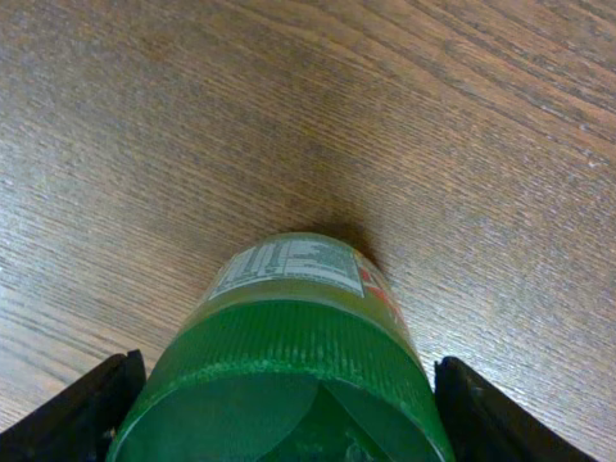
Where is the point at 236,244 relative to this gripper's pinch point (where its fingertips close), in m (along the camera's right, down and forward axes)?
(-0.019, -0.030, 0.054)

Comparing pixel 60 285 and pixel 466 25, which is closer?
pixel 466 25

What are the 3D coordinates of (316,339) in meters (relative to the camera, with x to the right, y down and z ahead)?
(0.001, 0.020, 0.076)

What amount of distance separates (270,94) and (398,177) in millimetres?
51

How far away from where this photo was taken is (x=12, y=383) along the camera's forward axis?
16.8cm

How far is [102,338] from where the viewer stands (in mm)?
161

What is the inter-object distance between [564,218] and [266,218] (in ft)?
0.325

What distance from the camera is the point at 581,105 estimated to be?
0.134m

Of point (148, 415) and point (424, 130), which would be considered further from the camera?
point (424, 130)

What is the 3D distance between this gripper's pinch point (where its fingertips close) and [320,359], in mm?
28

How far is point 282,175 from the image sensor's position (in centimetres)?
14.2

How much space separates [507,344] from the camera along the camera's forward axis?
155 mm

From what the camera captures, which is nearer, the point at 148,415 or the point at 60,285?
the point at 148,415

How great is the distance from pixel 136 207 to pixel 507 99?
0.424 feet

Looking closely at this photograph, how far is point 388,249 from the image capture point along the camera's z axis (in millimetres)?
148

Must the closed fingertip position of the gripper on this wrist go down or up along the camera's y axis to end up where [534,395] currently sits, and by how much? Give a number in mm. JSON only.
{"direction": "down", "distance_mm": 26}

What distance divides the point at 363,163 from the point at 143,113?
0.077m

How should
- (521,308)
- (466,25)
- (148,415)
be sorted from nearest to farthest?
(148,415) → (466,25) → (521,308)

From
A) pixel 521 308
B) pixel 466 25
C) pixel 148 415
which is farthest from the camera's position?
pixel 521 308

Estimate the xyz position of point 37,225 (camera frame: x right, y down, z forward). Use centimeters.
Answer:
(-10.3, -0.2, 15.0)

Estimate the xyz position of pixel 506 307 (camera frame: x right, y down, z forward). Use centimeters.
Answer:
(6.9, 2.7, 15.1)

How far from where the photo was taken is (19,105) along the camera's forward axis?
0.139 meters

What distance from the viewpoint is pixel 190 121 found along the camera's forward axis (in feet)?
0.455

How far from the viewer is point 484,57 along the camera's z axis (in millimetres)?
131

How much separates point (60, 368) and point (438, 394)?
155 millimetres

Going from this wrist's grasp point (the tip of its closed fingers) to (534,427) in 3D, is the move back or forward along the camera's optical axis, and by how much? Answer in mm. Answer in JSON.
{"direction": "back", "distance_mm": 30}

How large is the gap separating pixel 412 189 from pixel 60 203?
12.7cm
